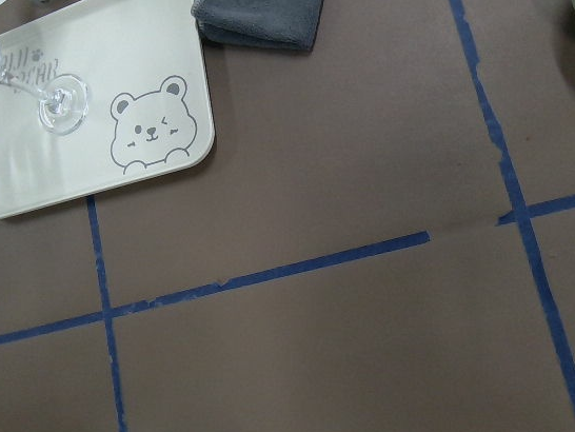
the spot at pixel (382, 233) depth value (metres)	0.420
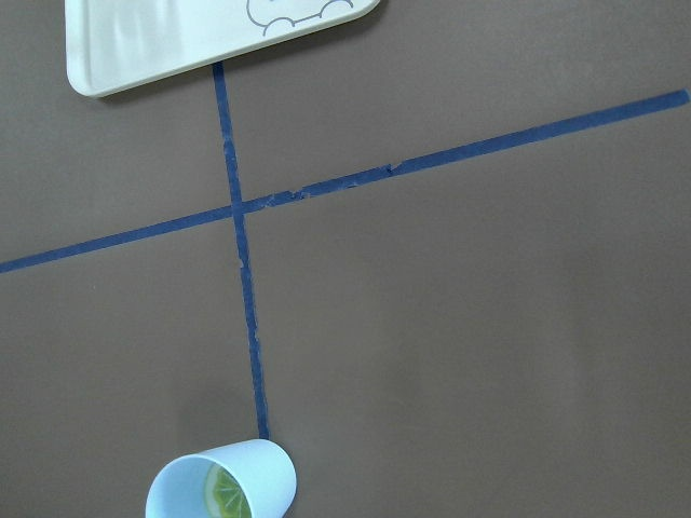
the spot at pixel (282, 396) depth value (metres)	0.378
